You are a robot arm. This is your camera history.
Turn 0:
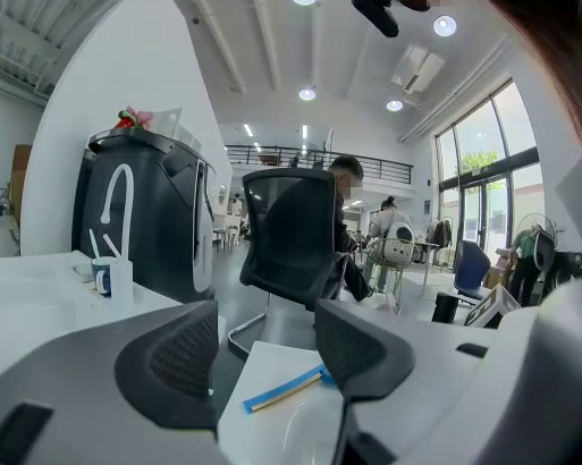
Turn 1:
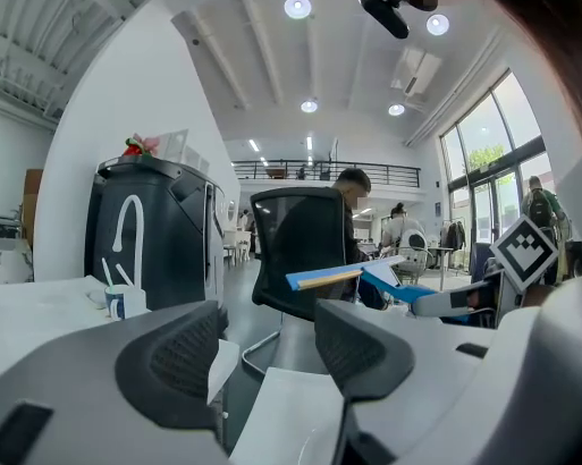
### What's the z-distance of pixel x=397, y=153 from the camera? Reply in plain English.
From the lens, pixel x=397, y=153 is about 6.29 meters away.

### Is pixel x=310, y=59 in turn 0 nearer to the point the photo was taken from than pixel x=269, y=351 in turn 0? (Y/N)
N

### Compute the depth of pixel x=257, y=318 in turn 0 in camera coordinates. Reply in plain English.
Measured from the camera, pixel x=257, y=318 in turn 0 is 1.23 meters away.

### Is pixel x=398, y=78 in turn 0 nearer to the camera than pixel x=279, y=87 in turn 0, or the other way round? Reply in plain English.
Between pixel x=398, y=78 in turn 0 and pixel x=279, y=87 in turn 0, the nearer to the camera turns out to be pixel x=398, y=78 in turn 0.

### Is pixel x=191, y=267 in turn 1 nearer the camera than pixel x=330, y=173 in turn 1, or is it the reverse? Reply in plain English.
Of the two, pixel x=191, y=267 in turn 1 and pixel x=330, y=173 in turn 1, the one nearest the camera is pixel x=191, y=267 in turn 1.

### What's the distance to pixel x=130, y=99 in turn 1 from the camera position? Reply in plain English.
The depth of pixel x=130, y=99 in turn 1 is 1.04 meters.

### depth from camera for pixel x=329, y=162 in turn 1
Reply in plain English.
Pixel x=329, y=162 in turn 1 appears at a camera distance of 6.49 meters.

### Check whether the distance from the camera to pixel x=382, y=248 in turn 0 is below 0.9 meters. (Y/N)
N

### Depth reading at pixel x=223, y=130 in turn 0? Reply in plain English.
Looking through the camera, pixel x=223, y=130 in turn 0 is about 6.12 meters away.

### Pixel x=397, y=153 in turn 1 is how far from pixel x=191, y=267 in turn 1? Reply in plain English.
From pixel x=191, y=267 in turn 1 to pixel x=397, y=153 in turn 1 it is 8.20 meters.

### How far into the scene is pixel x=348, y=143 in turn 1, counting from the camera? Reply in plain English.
From the look of it, pixel x=348, y=143 in turn 1 is 6.28 meters from the camera.

